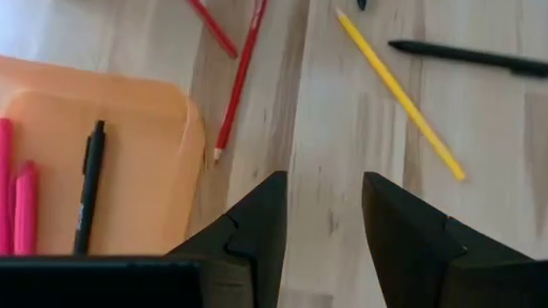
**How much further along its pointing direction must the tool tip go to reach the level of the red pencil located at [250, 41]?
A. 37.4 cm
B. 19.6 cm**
B.

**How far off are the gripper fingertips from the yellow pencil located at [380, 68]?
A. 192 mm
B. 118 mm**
A.

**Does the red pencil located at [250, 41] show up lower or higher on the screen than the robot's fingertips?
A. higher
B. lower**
A.

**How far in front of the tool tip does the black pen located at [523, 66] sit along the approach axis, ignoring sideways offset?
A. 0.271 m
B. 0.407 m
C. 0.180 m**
C.

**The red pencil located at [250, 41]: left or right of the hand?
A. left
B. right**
A.

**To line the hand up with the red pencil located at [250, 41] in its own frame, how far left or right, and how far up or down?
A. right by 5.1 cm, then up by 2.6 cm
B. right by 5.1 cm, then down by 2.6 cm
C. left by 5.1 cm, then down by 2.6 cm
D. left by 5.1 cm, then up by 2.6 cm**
D.

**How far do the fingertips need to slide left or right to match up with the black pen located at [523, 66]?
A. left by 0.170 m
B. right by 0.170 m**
B.

